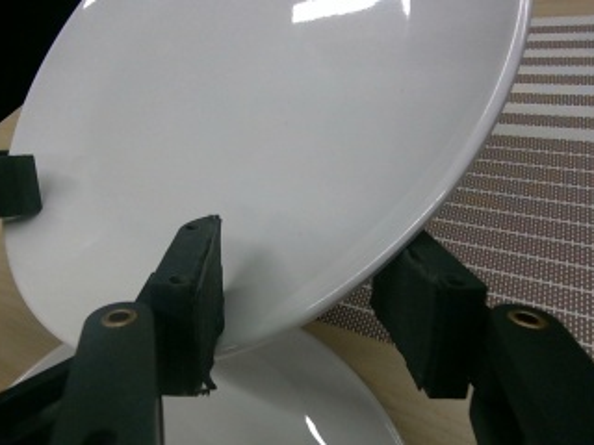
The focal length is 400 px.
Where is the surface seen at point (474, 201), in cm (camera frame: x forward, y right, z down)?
(22.6, 9.6, -1.2)

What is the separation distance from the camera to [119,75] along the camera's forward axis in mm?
178

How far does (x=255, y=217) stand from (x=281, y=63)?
60 mm

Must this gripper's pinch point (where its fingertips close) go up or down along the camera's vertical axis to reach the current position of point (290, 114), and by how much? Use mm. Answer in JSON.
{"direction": "up", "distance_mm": 40}

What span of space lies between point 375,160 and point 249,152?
0.155 ft

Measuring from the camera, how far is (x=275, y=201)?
0.110 metres

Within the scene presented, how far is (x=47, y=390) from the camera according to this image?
0.195 feet

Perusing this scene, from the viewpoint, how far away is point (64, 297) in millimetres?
118

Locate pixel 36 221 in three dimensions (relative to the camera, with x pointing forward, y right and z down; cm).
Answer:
(15.5, -10.6, 0.0)

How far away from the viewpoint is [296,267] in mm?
93

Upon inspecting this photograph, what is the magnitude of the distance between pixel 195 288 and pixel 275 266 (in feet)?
0.096

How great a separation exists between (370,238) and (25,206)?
13.8 cm

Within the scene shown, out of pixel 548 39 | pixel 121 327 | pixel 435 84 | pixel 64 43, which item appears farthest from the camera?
pixel 548 39

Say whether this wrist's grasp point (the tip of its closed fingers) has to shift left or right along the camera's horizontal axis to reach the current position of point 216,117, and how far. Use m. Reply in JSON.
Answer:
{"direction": "left", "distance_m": 0.030}

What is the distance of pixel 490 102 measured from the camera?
8.2 centimetres

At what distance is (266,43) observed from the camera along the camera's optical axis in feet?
0.480

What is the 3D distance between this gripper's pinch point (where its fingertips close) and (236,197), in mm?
24

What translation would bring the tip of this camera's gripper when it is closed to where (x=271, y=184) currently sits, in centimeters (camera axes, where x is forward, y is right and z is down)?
(0.2, -0.7, -1.7)

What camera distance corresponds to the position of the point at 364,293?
0.203 m

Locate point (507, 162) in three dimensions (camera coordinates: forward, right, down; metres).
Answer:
(0.240, 0.120, -0.035)

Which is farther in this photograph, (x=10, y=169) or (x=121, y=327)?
(x=10, y=169)

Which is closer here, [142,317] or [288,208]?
[142,317]

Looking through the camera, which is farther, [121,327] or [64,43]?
[64,43]

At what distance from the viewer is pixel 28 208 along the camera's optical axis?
5.98 inches

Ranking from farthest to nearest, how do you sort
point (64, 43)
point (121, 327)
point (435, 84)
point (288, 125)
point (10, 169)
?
point (64, 43) > point (10, 169) > point (288, 125) > point (435, 84) > point (121, 327)

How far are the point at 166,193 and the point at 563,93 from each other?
26.0cm

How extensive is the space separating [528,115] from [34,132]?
11.00 inches
